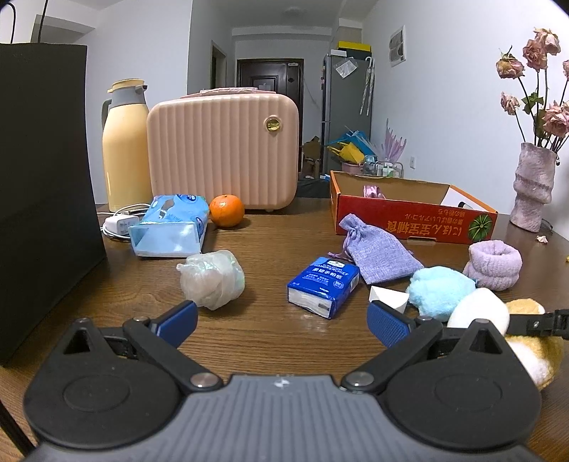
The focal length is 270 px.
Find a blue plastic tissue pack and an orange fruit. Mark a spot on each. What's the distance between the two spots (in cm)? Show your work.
Blue plastic tissue pack: at (320, 289), depth ≈ 26.2 cm
Orange fruit: at (226, 209), depth ≈ 44.6 cm
Gap across the image ≈ 16.8 cm
Depth gap = 44.6 − 26.2 = 18.4 cm
Straight-line distance = √(gap across the image² + depth gap²) = √(16.8² + 18.4²) = 24.9 cm
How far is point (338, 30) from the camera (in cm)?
289.6
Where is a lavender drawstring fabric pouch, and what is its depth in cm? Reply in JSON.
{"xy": [382, 258], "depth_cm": 32.2}
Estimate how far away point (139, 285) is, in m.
0.30
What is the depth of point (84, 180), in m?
0.29
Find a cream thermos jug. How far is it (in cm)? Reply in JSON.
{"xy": [125, 113], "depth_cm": 46.2}
